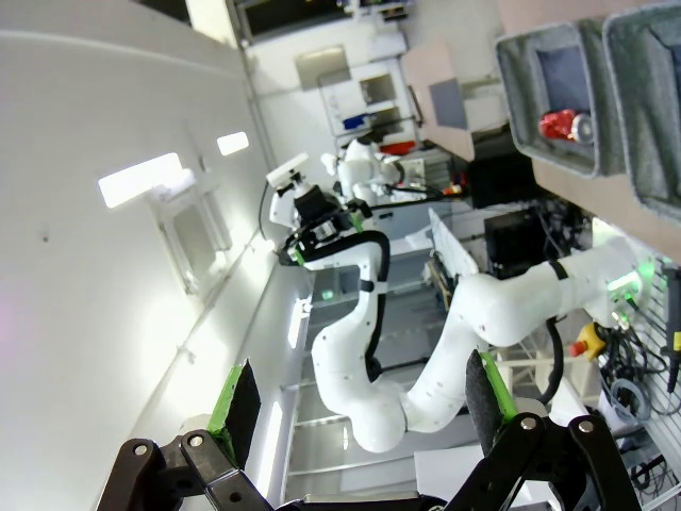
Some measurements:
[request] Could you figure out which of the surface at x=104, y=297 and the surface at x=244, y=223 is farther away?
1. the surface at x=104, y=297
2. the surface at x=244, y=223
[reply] 2
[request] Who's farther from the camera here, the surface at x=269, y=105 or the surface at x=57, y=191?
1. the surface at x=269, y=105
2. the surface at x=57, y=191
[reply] 1
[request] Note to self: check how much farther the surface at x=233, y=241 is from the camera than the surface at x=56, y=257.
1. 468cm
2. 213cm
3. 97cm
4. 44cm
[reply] 2
